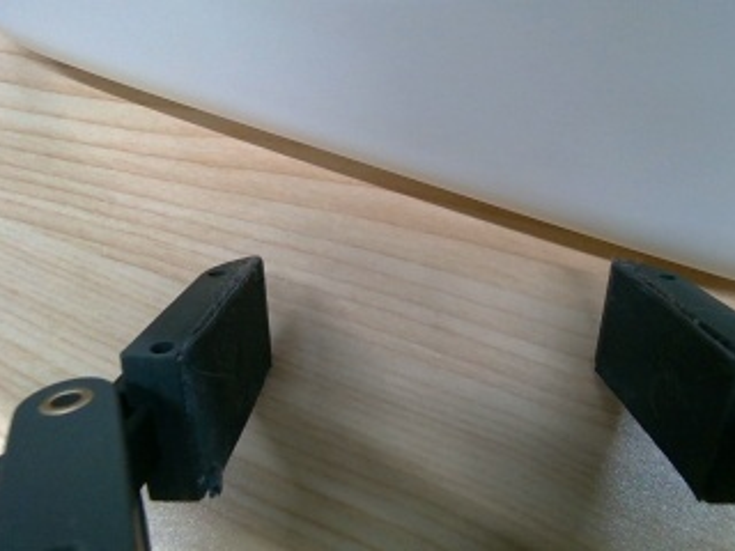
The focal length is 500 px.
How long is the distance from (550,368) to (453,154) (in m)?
0.049

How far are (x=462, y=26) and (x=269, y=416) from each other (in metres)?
0.084

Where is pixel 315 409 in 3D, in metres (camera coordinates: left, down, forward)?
(0.010, 0.027, 0.100)

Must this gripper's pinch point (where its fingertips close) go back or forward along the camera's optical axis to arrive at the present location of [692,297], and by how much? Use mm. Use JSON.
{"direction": "back", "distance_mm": 39}

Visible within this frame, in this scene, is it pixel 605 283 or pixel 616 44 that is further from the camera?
pixel 605 283

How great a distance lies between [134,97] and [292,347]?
0.091m

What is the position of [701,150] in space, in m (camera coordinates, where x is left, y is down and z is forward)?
(-0.063, -0.024, 0.090)

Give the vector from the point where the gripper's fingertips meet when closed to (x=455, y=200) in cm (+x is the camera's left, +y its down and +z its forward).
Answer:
(-0.7, -2.5, 1.2)

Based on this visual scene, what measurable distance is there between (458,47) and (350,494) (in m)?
0.087

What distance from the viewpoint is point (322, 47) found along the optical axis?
0.334 ft

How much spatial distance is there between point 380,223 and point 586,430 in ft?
0.210

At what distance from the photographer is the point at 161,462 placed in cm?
6.8

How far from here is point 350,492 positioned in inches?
3.65

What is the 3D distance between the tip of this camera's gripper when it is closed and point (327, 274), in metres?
0.025

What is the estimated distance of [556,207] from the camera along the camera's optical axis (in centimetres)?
10.4

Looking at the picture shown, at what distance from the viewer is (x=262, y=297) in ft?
0.298

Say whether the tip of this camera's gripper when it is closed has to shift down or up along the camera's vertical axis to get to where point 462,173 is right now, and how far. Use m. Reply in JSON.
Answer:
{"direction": "up", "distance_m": 0.028}

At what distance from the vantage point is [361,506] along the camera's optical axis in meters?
0.092

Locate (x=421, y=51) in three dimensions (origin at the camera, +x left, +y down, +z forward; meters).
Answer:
(-0.011, -0.044, 0.097)

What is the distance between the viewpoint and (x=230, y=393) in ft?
0.254

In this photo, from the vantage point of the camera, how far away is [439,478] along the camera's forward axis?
0.306 feet

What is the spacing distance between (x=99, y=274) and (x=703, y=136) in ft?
0.424

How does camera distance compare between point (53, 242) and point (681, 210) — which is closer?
point (681, 210)

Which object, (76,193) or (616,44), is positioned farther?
(76,193)

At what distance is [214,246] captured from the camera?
12.0cm
